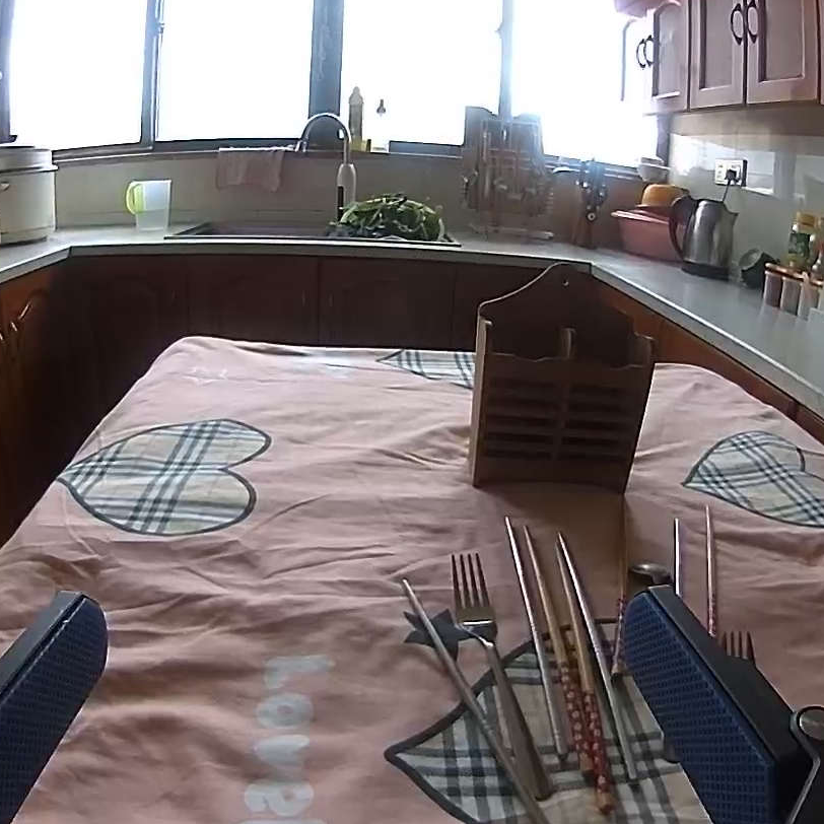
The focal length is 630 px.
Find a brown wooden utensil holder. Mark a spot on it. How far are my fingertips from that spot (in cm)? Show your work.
Where the fingertips would meet: pixel (359, 575), depth ≈ 13.1 cm
Brown wooden utensil holder: pixel (562, 366), depth ≈ 47.7 cm
Forward = object depth − fingertip depth = 47.7 − 13.1 = 34.6 cm
Right of the fingertips ≈ 16.0 cm
Down from the fingertips ≈ -7.1 cm
Total distance = √(forward² + right² + down²) = √(34.6² + 16.0² + (-7.1)²) = 38.8 cm
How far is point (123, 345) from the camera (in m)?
1.644
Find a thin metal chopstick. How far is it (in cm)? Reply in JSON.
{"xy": [534, 811], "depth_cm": 23.1}
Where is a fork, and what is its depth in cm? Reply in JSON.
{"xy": [472, 605], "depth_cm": 36.9}
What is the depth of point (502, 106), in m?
2.055
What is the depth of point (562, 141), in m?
2.089
